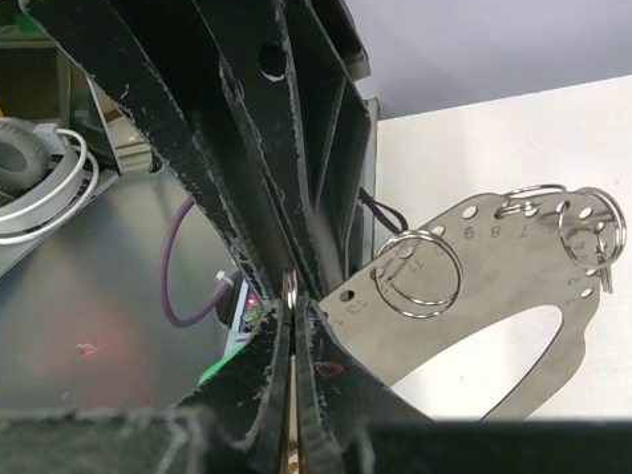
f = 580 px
- What is the depth value of point (230, 262)?
A. 0.586 m
B. 1.065 m
- A
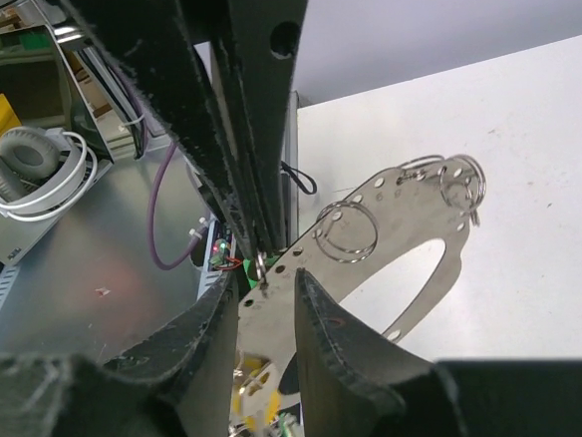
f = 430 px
- What is the depth value of point (195, 322)?
A. 0.178 m
B. 0.332 m
C. 0.051 m
D. 0.095 m
- D
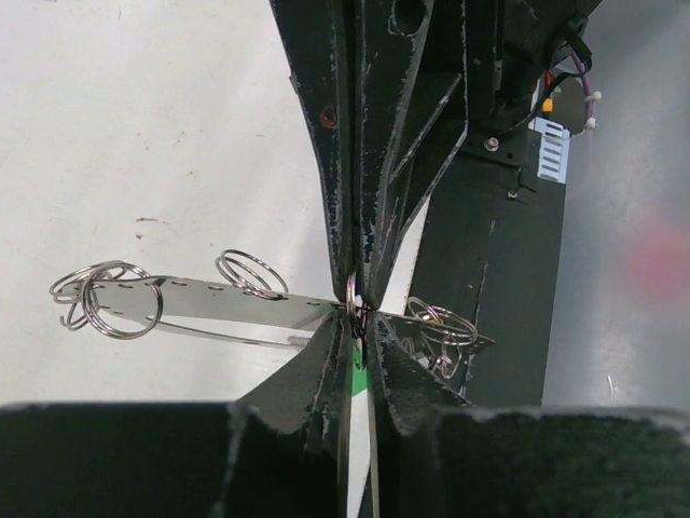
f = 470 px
- What is the depth value of point (546, 275)?
A. 0.232 m
B. 0.416 m
- B
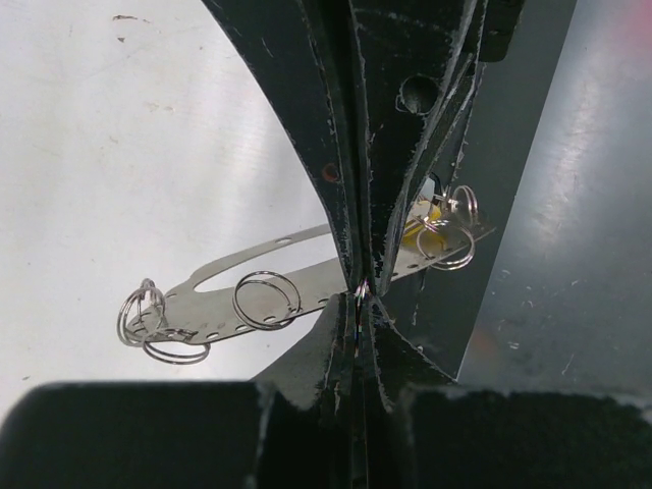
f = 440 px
- What is the depth value of point (521, 88)?
A. 1.713 m
B. 0.386 m
C. 0.813 m
D. 3.610 m
- B
